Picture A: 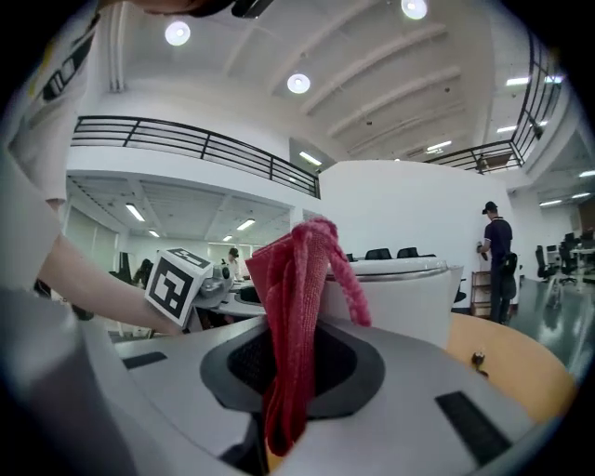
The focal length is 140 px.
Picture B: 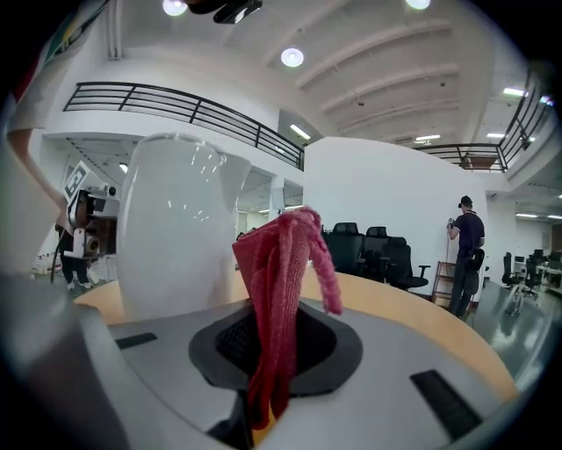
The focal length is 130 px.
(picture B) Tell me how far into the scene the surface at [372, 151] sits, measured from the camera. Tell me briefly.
Estimated at 7 ft.
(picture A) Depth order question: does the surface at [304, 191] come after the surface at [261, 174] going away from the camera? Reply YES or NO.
YES
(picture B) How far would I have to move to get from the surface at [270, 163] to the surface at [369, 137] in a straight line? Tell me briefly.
Somewhere around 20 ft.
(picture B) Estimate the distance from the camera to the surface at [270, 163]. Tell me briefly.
About 10 ft.
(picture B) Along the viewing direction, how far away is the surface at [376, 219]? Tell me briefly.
About 7 ft from the camera.
